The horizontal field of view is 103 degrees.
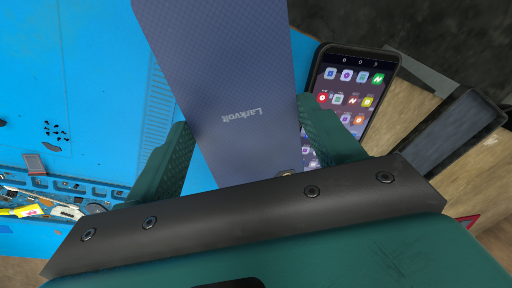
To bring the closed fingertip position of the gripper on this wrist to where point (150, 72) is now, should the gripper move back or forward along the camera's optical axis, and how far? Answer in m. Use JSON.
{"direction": "forward", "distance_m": 0.021}

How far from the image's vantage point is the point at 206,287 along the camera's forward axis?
1.74 inches

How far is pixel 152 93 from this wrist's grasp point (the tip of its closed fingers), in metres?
0.092

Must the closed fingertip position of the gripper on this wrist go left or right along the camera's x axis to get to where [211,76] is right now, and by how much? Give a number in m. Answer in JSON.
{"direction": "left", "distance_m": 0.019}

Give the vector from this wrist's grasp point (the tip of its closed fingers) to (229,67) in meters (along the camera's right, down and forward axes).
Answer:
(-0.007, -0.029, -0.025)

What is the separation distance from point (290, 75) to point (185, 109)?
7.4 cm

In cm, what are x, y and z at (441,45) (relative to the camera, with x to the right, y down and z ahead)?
(86.6, -46.0, 95.7)

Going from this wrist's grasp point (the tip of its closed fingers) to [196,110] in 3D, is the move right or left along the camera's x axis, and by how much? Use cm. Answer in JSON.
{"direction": "left", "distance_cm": 3.2}

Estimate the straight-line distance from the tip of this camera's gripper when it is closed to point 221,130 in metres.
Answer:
0.019

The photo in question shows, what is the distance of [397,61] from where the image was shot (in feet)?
0.603

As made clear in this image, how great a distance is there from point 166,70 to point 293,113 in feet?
0.289

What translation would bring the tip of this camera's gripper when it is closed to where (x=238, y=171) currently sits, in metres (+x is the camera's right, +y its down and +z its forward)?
(-0.006, 0.042, 0.028)

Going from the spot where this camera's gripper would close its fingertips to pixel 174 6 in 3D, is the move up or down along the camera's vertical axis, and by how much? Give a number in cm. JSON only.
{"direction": "up", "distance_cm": 5.3}

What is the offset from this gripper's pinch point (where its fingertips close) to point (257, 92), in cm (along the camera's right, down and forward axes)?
(1.0, -1.6, -1.4)

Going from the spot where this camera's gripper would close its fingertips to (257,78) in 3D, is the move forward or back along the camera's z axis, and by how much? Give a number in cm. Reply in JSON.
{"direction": "back", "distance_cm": 1.9}

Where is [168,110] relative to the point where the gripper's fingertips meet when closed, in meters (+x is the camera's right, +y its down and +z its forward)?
(-0.073, -0.013, 0.041)

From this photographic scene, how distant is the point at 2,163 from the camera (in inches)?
8.04

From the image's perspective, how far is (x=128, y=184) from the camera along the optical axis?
0.237 metres

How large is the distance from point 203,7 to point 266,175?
13.1 cm

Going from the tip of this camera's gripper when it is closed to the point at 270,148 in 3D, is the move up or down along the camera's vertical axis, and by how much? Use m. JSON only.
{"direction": "down", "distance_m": 0.022}
